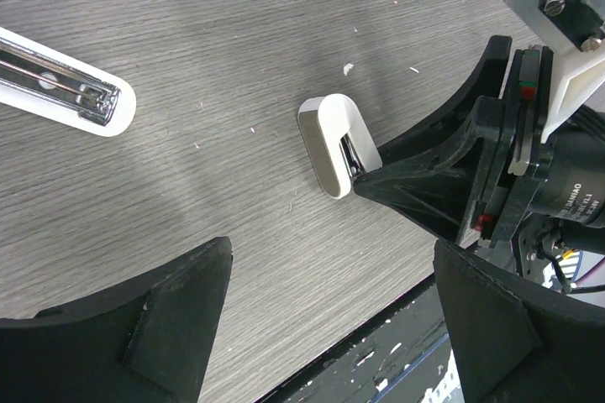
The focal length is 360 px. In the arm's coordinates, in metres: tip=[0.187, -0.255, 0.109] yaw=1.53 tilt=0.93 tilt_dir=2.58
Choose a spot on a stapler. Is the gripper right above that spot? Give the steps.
Stapler: pixel (53, 82)
Where the gripper would land: (247, 218)
Gap right in the picture ≈ -0.093 m
Gap up in the picture ≈ 0.069 m
Picture right, in the arm's axes = (cos(yaw), sin(yaw)) = (cos(1.53), sin(1.53)) = (0.041, 0.999)
Picture up, in the arm's axes = (-sin(yaw), cos(yaw)) = (-0.999, 0.041)
Move = gap right × picture right + gap up × picture up = -0.093 × (0.041, 0.999) + 0.069 × (-0.999, 0.041) = (-0.073, -0.090) m
Goal = tip + move = (0.187, -0.255) + (-0.073, -0.090) = (0.114, -0.345) m
Distance to move = √((-0.073)² + (-0.090)²) = 0.116 m
Lined up (within 0.02 m)? 0.116 ≥ 0.02, so no
